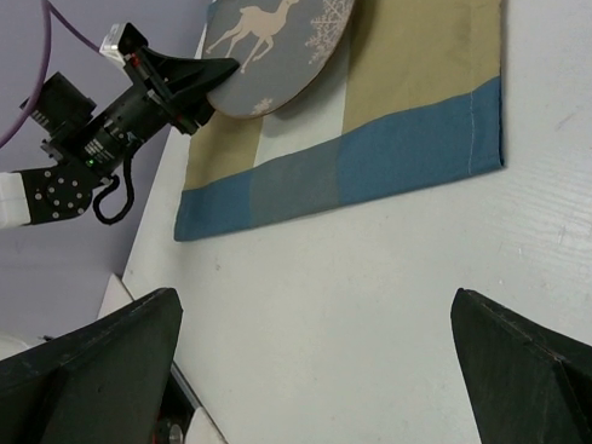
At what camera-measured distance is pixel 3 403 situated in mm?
68

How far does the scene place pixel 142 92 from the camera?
517 millimetres

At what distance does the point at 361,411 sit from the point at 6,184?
401mm

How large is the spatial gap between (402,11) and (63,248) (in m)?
0.636

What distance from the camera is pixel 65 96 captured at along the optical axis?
0.507 metres

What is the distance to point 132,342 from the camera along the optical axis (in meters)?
0.113

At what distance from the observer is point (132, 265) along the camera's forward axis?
2.525ft

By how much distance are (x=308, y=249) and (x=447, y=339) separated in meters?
0.165

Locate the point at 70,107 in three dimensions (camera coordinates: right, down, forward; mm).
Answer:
(-237, -121, 510)

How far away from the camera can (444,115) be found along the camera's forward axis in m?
0.340

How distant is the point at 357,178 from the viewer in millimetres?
395

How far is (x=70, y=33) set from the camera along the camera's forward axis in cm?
68.9

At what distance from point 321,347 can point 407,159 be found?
0.168 meters

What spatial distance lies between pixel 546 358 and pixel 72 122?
529 millimetres

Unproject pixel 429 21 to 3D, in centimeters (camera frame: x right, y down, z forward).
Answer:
(10.5, -15.7, 37.1)

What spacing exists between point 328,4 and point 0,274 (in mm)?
627

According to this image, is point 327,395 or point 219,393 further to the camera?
point 219,393

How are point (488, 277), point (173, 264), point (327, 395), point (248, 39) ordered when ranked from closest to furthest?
1. point (488, 277)
2. point (327, 395)
3. point (248, 39)
4. point (173, 264)

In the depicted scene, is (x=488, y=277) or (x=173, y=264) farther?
(x=173, y=264)

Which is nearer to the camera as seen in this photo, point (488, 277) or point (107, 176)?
point (488, 277)

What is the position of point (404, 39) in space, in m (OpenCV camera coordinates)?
(0.089, -0.149, 0.386)

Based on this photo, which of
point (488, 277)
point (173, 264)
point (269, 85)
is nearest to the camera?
point (488, 277)

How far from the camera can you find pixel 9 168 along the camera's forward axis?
69.9cm
